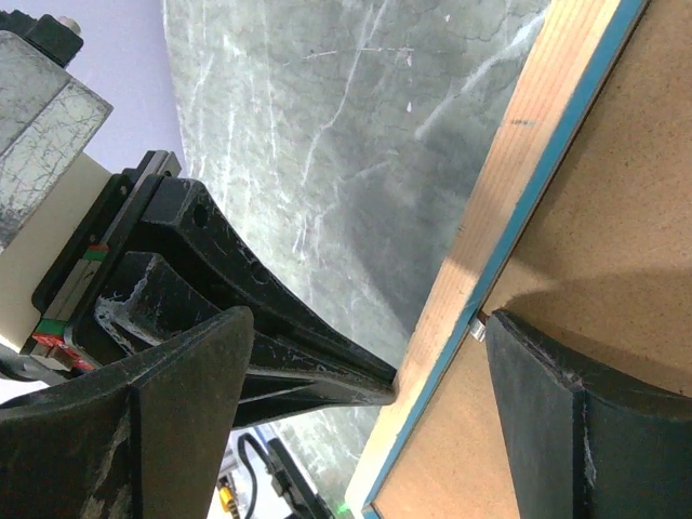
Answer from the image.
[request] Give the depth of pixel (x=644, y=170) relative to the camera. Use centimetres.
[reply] Roughly 9.6 centimetres
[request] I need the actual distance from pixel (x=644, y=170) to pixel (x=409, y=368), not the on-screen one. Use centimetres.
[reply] Roughly 11.8 centimetres
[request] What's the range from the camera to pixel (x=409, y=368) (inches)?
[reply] Roughly 7.4 inches
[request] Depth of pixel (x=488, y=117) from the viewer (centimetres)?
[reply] Roughly 14.0 centimetres
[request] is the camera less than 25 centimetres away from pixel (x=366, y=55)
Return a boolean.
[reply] True
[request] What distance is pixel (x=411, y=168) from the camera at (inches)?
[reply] Roughly 7.1 inches
